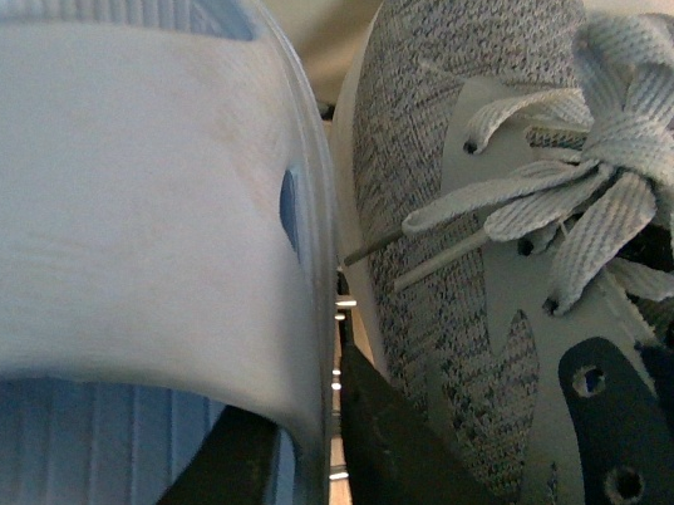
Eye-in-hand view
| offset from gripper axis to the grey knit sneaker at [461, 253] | 29 mm right, 19 mm up |
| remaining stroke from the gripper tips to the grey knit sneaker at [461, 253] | 9 mm |
